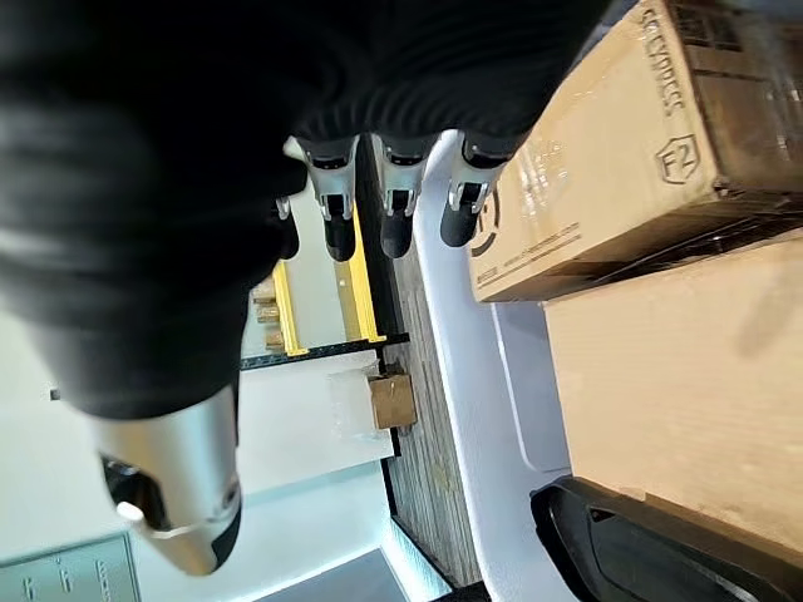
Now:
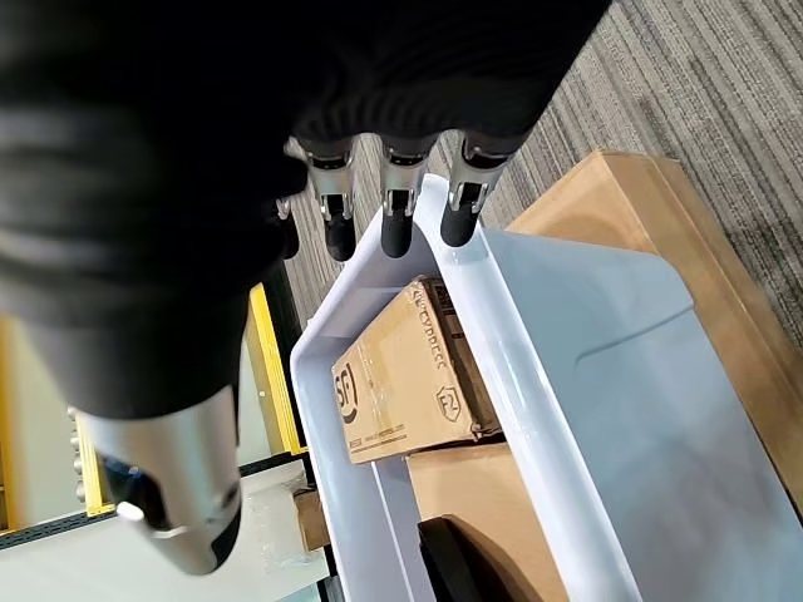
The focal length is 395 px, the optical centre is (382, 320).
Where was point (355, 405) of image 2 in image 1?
[495, 228]
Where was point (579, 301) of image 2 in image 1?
out of view
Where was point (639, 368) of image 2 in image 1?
out of view
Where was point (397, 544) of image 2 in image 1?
[513, 391]
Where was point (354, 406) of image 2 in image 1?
[492, 231]
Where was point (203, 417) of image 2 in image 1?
on the gripper
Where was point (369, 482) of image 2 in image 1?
[488, 325]
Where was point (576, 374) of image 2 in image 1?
out of view
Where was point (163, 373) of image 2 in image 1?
on the gripper
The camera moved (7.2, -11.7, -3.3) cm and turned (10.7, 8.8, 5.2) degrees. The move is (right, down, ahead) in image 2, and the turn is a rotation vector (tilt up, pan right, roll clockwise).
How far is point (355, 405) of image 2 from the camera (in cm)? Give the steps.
In image 1: (495, 228)
Lens distortion: small
Without the rotation = (495, 228) rotated by (-10.7, -8.8, -5.2) degrees = (425, 298)
Shift in y = 298 - 405 = -107 px
Pixels from centre = 298 - 320 = -22 px
Depth = (focal length * move down - pixels from centre * move ahead) / shift = (395 * (-11.7) - (-22) * (-3.3)) / (-107) = (-4621.5 - 72.6) / (-107) = -4694.1 / (-107) = 43.9 cm
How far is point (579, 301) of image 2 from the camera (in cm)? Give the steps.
In image 1: out of view, so can't triangulate
Estimated depth ≈ 25.8 cm
